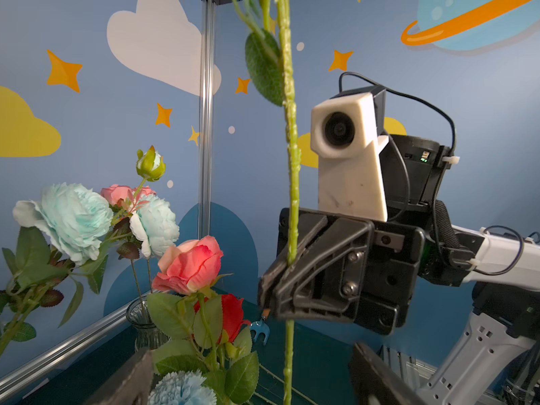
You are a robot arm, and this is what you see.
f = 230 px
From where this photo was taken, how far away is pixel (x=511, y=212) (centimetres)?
Pixel (x=511, y=212) sits about 57.2 centimetres away.
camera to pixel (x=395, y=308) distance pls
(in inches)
That's 5.5 inches.
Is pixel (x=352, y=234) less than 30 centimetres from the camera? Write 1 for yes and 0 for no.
1
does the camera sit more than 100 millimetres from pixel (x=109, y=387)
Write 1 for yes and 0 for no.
0
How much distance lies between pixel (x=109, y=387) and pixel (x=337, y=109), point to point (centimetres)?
Roughly 15.9 centimetres.
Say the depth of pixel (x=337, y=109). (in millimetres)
Around 143 millimetres.
